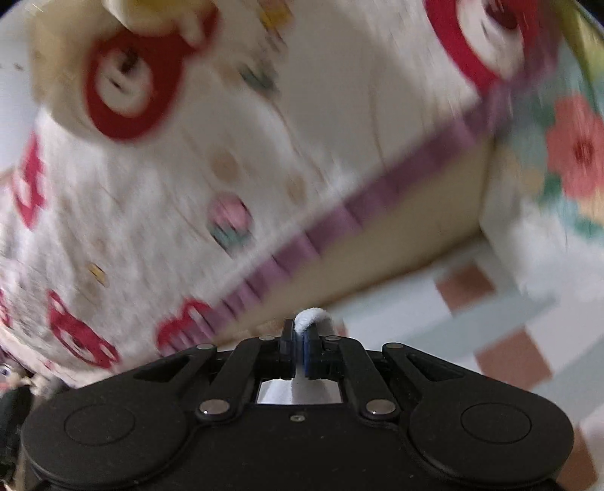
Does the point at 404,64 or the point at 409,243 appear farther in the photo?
the point at 409,243

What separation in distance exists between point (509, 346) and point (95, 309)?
0.674m

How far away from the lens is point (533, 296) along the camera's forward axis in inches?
9.07

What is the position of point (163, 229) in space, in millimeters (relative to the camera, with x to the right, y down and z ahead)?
(-190, -46, 367)

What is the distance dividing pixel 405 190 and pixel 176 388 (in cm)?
30.8

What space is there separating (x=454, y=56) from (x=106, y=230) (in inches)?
20.84

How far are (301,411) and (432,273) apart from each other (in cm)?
34.9

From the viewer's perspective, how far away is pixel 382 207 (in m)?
0.316

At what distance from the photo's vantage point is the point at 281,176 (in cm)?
32.0

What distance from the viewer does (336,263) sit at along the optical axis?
38.1 centimetres

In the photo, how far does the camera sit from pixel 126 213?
1.170 ft

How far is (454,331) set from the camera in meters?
0.269

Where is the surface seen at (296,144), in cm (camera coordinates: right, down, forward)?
(0.0, -13.2, 29.8)

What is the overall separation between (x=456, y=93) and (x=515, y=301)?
23.8 centimetres

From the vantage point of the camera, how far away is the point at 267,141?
11.81 inches

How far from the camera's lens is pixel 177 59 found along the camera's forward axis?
250 mm

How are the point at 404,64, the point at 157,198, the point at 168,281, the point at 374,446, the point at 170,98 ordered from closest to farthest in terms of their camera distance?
the point at 374,446 < the point at 404,64 < the point at 170,98 < the point at 157,198 < the point at 168,281

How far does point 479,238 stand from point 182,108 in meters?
0.438

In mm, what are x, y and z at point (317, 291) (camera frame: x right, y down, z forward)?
(30, 43, 410)

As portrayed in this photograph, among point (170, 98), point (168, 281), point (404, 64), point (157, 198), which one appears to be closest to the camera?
point (404, 64)

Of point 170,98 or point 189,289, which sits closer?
point 170,98

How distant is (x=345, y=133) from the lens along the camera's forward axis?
28.2cm
